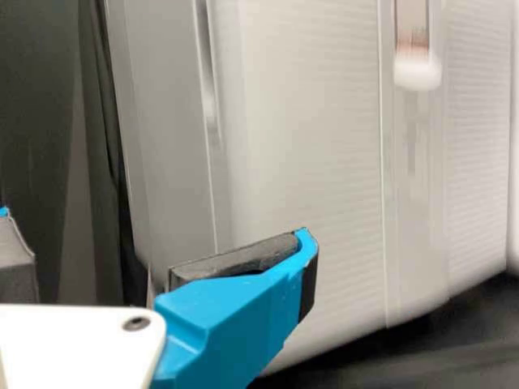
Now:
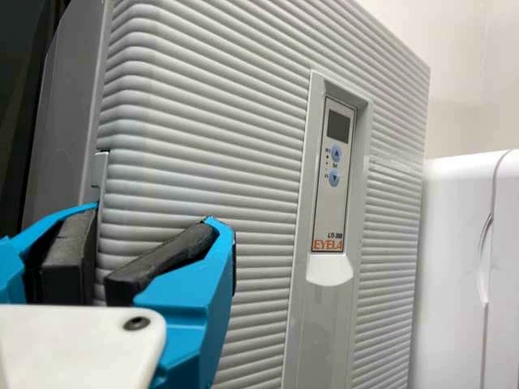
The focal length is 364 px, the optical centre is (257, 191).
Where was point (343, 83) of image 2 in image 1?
out of view
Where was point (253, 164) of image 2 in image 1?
out of view
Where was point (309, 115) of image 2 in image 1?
out of view
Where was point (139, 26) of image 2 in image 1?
out of view
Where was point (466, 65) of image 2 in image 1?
out of view
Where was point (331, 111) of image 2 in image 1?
out of view
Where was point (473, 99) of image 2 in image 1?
out of view
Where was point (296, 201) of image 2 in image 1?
out of view
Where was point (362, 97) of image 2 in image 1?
out of view
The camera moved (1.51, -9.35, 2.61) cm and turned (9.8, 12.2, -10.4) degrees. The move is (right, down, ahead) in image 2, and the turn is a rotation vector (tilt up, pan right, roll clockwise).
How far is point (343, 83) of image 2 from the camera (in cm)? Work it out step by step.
In image 1: out of view, so can't triangulate
Estimated depth ≈ 26.8 cm
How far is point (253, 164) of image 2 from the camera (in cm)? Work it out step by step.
In image 1: out of view, so can't triangulate
Estimated depth ≈ 21.6 cm
